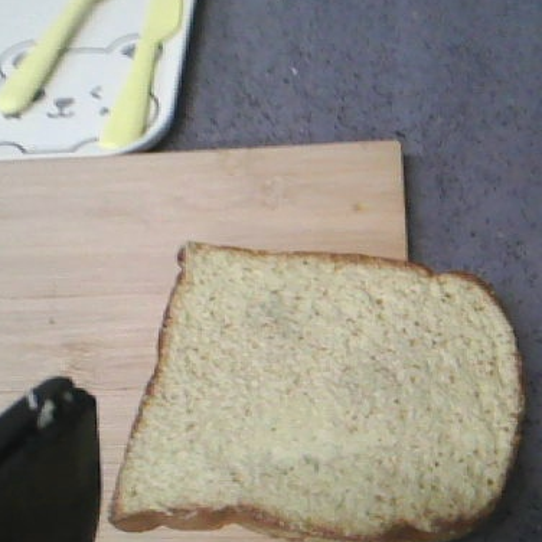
Give a pixel on the bread, and its distance along the optical axis in centimetres. -> (322,397), 27.0 cm
